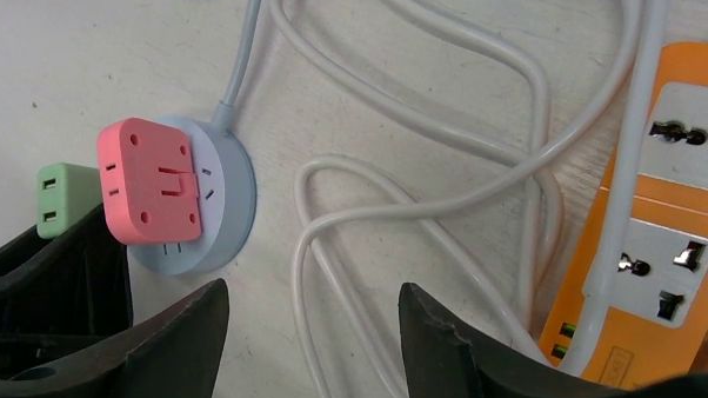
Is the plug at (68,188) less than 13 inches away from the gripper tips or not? yes
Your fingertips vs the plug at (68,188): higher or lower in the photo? lower
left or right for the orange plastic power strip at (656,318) right
